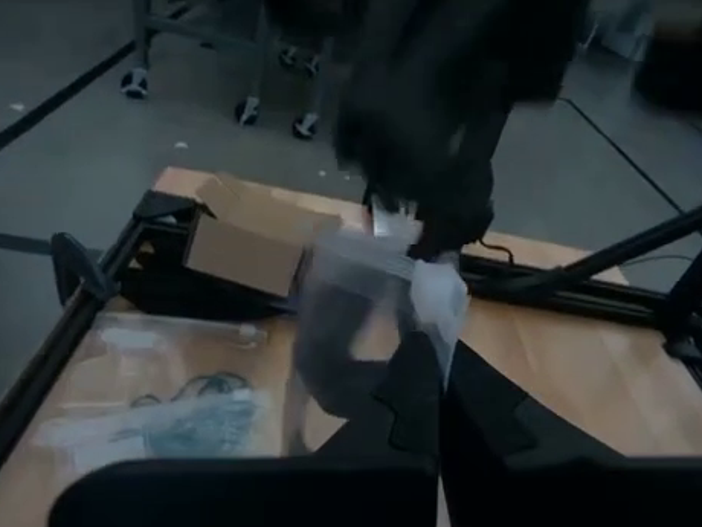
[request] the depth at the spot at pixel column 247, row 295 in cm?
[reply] 52.8
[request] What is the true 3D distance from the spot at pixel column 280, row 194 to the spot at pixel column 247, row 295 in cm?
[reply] 26.6
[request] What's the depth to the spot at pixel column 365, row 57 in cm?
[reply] 12.9
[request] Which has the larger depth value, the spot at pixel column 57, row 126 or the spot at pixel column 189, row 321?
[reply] spot at pixel column 57, row 126
